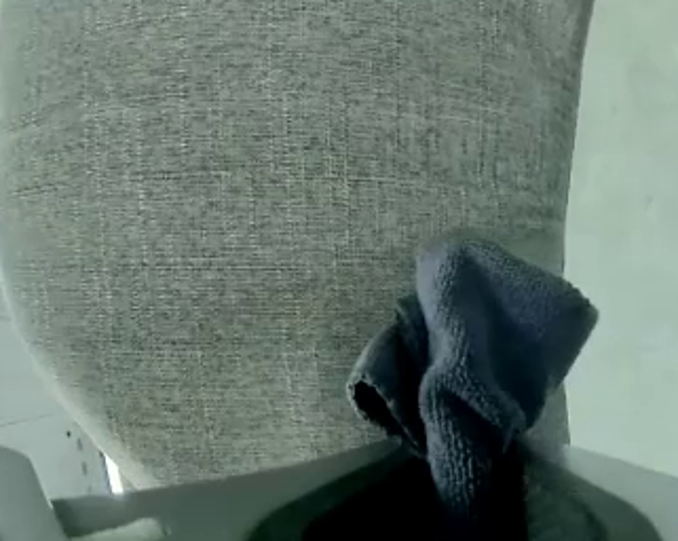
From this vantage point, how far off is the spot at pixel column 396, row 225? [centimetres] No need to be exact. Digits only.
10
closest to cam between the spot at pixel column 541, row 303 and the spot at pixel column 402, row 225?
spot at pixel column 541, row 303
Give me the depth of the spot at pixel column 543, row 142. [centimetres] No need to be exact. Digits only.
9
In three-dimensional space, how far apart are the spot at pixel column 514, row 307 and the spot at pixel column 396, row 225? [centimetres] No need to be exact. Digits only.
5
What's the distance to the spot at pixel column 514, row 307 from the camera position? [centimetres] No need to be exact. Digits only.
8
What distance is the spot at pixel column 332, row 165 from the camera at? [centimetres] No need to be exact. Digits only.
10
